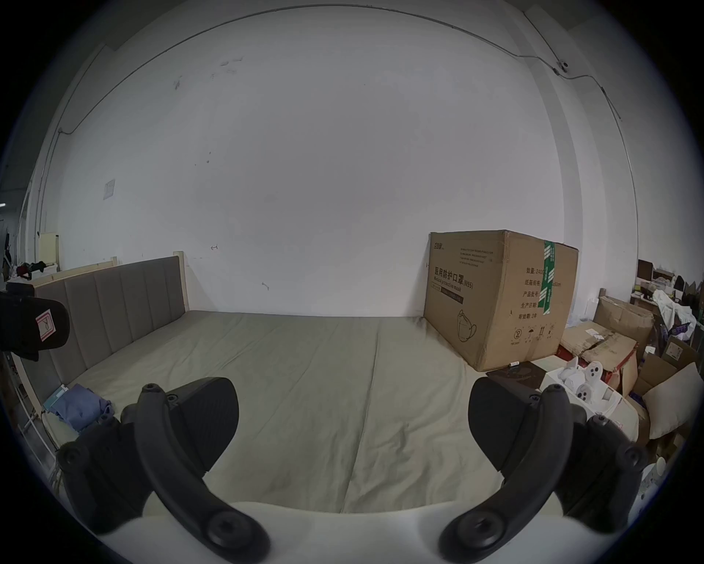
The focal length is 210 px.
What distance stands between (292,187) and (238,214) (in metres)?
0.34

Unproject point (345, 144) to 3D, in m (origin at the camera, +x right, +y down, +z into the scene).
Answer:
(-0.032, -0.760, 0.990)

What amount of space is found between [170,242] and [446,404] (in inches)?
65.53

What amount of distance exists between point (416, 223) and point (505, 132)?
1059mm

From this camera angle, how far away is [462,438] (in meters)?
0.35

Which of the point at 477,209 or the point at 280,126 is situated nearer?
the point at 280,126

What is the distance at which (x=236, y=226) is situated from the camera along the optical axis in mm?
1045

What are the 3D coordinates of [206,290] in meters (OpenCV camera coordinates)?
(-0.902, 0.049, 1.098)

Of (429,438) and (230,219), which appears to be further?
(230,219)

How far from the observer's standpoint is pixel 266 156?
97.7 cm

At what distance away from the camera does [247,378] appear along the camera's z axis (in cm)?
55.1

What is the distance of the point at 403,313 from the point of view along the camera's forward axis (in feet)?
3.95

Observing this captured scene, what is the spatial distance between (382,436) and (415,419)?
0.341ft

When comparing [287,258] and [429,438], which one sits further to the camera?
[287,258]

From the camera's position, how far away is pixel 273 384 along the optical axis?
0.54 m

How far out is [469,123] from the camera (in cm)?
95.7

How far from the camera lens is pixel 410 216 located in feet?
3.59

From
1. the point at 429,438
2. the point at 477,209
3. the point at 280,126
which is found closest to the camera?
the point at 429,438

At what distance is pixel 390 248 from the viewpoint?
1.12m

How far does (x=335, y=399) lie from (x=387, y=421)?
15.3 centimetres

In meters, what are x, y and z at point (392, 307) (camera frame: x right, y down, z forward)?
(0.237, 0.148, 1.194)

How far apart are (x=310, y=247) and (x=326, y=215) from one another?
0.19 metres

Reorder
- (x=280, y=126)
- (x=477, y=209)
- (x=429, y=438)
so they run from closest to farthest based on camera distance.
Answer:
(x=429, y=438) → (x=280, y=126) → (x=477, y=209)
